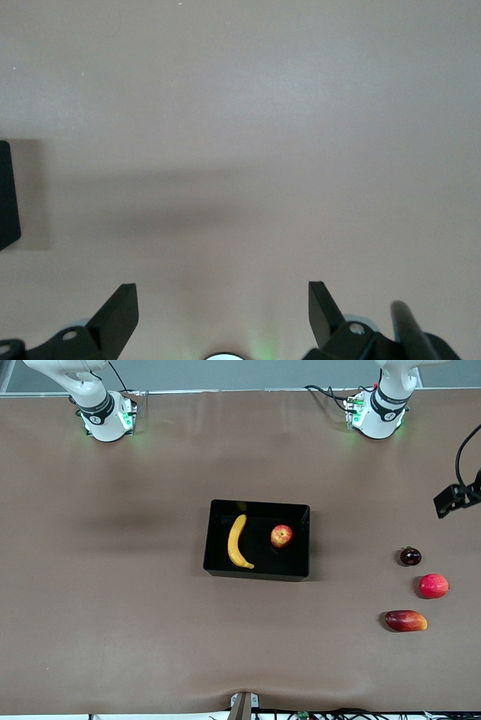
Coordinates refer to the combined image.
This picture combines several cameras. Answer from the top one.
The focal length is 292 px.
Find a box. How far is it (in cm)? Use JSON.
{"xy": [7, 195], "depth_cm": 60.2}
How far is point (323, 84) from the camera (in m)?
0.58
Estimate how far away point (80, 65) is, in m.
0.58
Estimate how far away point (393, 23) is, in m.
0.56
